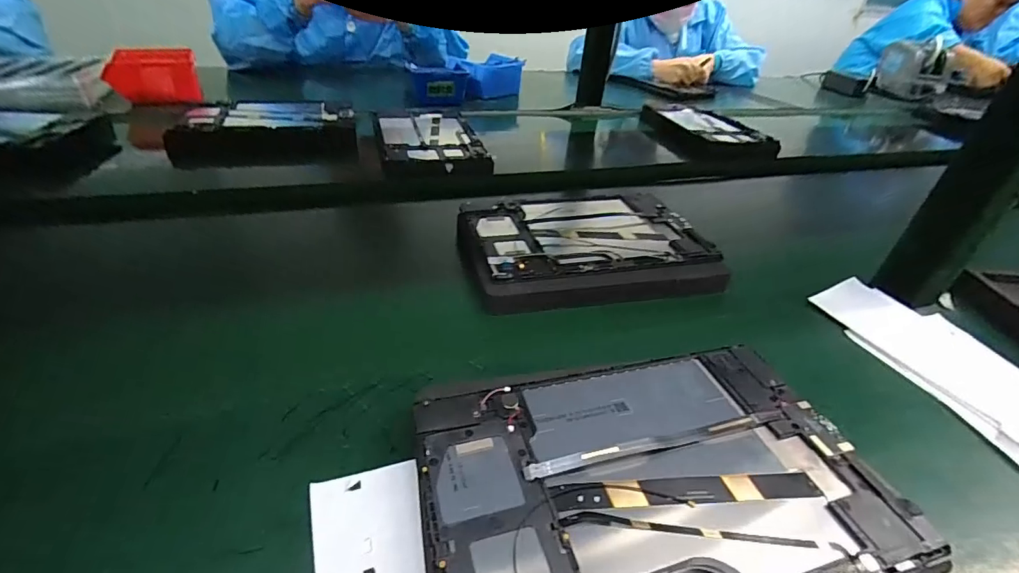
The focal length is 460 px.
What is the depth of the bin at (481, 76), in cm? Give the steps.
Endpoints: (448, 67), (523, 60)
Physical size ≈ 15.6 cm
Size in the image = √((523 − 448)² + (67 − 60)²) = 75 px
Depth = focal length × physical size ÷ size in the image = 460 × 15.6 ÷ 75 = 95.7 cm
